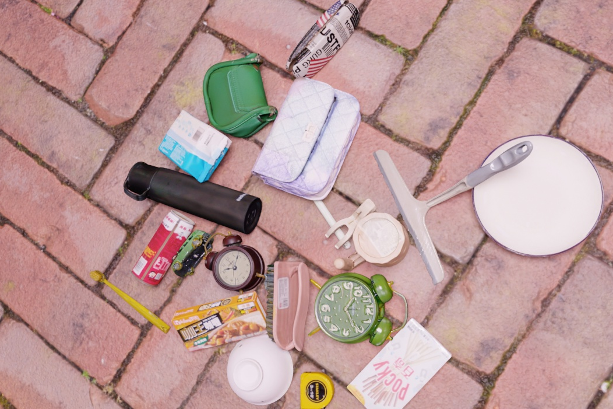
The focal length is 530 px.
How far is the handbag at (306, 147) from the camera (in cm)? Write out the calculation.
Edge pixels: (333, 87), (285, 192)
Real size ≈ 19.4 cm
Size in pixels = sqrt((333 - 285)^2 + (192 - 87)^2) = 115 px
Distance from the camera = focal length * real size / size in pixels = 530 * 19.4 / 115 = 89.4 cm
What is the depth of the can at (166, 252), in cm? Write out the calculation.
Edge pixels: (184, 215), (142, 281)
Real size ≈ 14.0 cm
Size in pixels = sqrt((184 - 142)^2 + (281 - 215)^2) = 78 px
Distance from the camera = focal length * real size / size in pixels = 530 * 14.0 / 78 = 95.1 cm
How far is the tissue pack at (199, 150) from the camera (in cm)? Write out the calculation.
Edge pixels: (168, 129), (219, 163)
Real size ≈ 10.8 cm
Size in pixels = sqrt((219 - 168)^2 + (163 - 129)^2) = 61 px
Distance from the camera = focal length * real size / size in pixels = 530 * 10.8 / 61 = 93.8 cm
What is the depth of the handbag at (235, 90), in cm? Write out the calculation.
Edge pixels: (224, 61), (247, 138)
Real size ≈ 14.2 cm
Size in pixels = sqrt((247 - 224)^2 + (138 - 61)^2) = 80 px
Distance from the camera = focal length * real size / size in pixels = 530 * 14.2 / 80 = 94.1 cm
